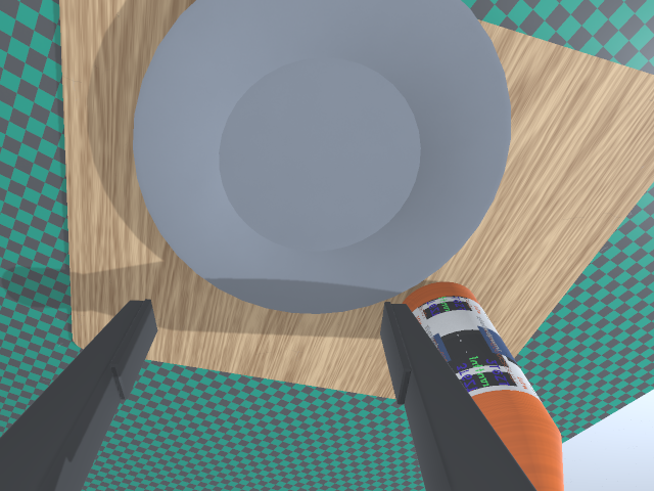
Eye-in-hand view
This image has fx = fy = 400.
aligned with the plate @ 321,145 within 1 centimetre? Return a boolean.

False

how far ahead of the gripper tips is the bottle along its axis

4 centimetres.

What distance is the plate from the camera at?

22 centimetres.

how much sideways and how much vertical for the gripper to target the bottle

11 centimetres right, 8 centimetres down.

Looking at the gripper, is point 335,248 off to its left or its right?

Right.

